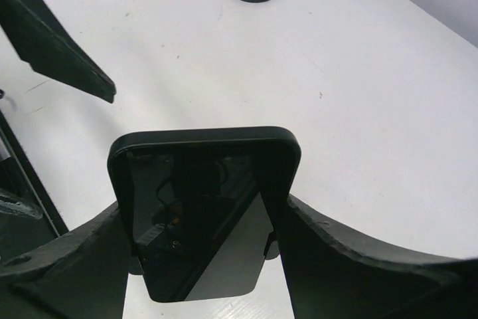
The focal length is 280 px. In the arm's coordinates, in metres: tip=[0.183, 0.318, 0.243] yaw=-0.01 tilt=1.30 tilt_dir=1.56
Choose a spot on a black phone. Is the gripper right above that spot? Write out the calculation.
Black phone: pixel (202, 181)
Where the gripper would land: (199, 190)
Offset right in the image: about 0.001 m
Offset up in the image: about -0.009 m, after correcting for the viewing angle (in raw pixels, the point is above the landing spot)
Image right, in the arm's axes = (cos(yaw), sin(yaw)) = (cos(-0.01), sin(-0.01)) = (1.000, -0.010)
Image up, in the arm's axes = (-sin(yaw), cos(yaw)) = (0.010, 1.000)
Move = offset right * image right + offset up * image up = 0.001 * (1.000, -0.010) + (-0.009) * (0.010, 1.000) = (0.001, -0.009) m
Target = tip + move = (0.183, 0.318) + (0.001, -0.009) = (0.184, 0.309) m
Length of the move = sqrt(0.001^2 + (-0.009)^2) = 0.009 m
Lined up (within 0.02 m)? 0.009 < 0.02, so yes
